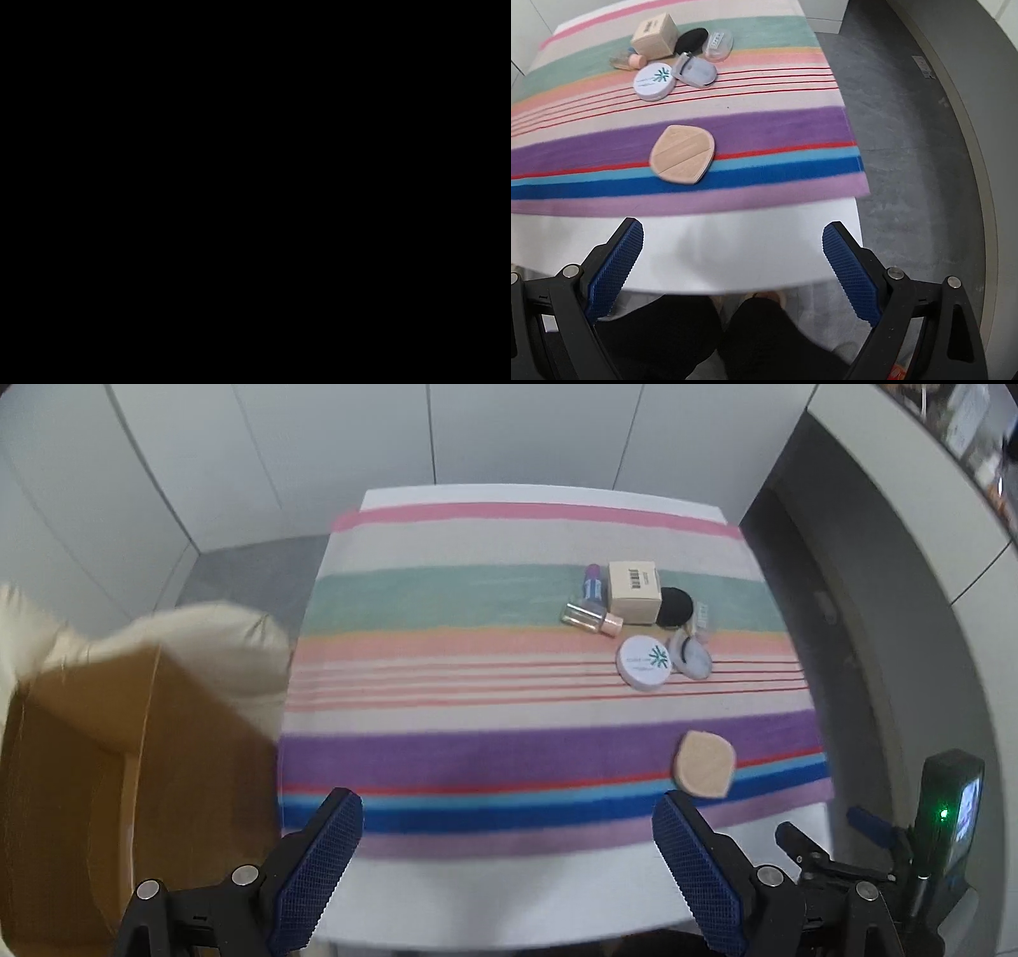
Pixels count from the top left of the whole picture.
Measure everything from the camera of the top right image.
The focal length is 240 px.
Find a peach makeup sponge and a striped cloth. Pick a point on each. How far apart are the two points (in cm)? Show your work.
Peach makeup sponge: pixel (682, 154), depth ≈ 24.1 cm
Striped cloth: pixel (769, 128), depth ≈ 26.3 cm
Difference in the image plane ≈ 9.6 cm
Depth difference = 26.3 - 24.1 = 2.2 cm
Distance = √(difference in the image plane² + depth difference²) = √(9.6² + 2.2²) = 9.8 cm
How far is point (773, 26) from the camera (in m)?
0.332
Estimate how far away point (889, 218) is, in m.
0.629
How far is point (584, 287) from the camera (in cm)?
6.2
